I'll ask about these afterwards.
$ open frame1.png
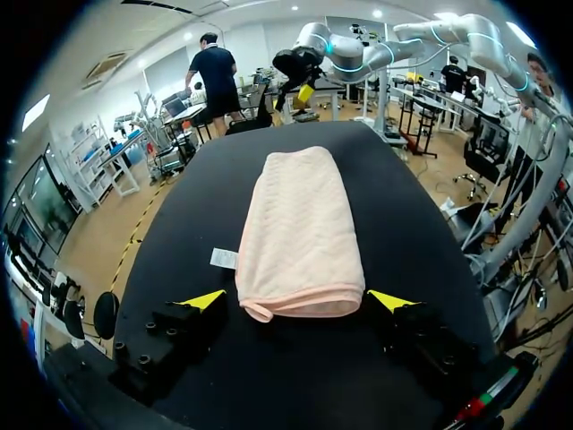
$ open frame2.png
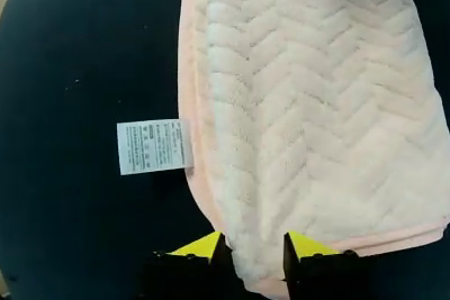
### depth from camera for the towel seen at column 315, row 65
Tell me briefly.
Depth: 12.9 centimeters.

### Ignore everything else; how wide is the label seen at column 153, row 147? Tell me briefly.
Maybe 2.9 centimeters.

